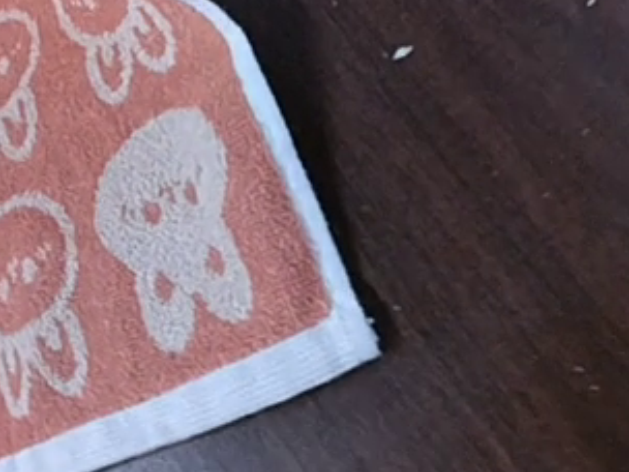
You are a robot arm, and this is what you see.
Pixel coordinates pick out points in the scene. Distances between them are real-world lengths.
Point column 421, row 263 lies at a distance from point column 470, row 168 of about 1 inch.
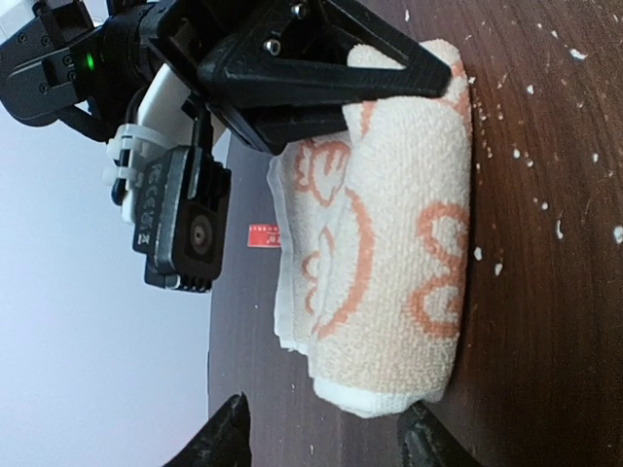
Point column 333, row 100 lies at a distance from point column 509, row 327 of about 4 inches.
